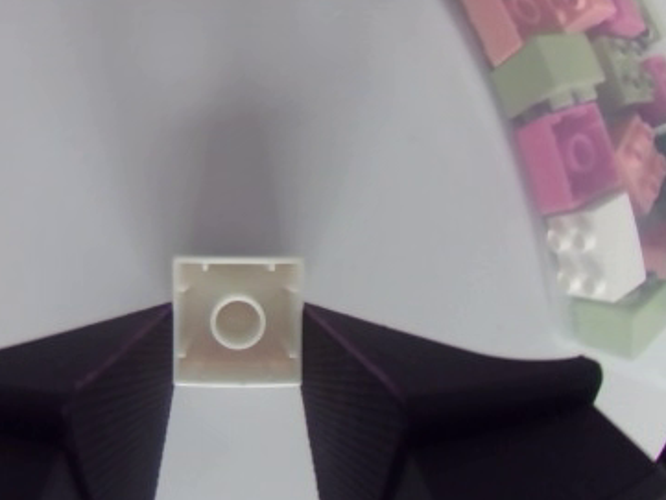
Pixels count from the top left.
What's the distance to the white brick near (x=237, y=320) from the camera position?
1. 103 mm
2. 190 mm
1. 103 mm
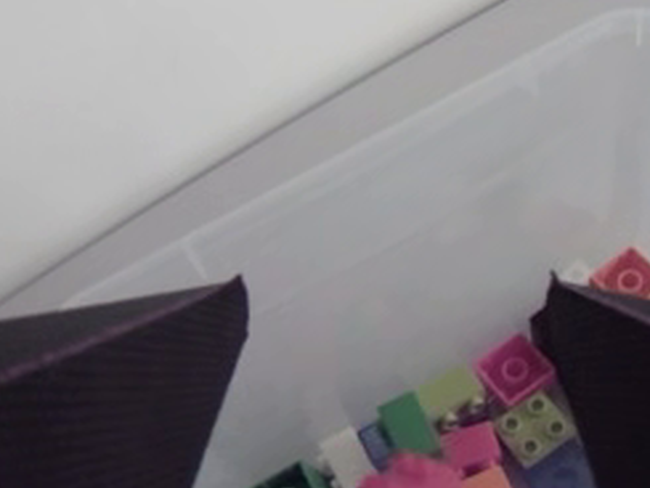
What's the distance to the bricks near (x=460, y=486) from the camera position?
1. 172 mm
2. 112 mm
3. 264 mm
3. 264 mm
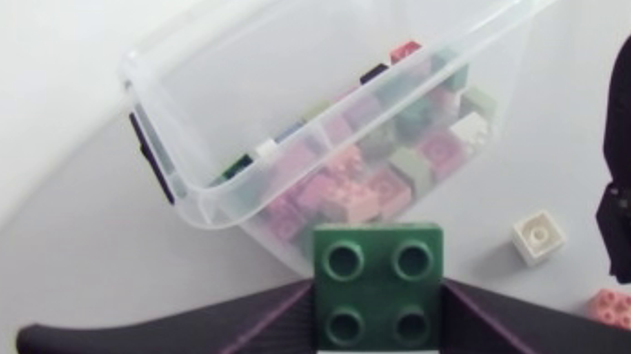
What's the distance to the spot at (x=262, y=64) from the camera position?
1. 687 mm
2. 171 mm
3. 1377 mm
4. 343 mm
4. 343 mm
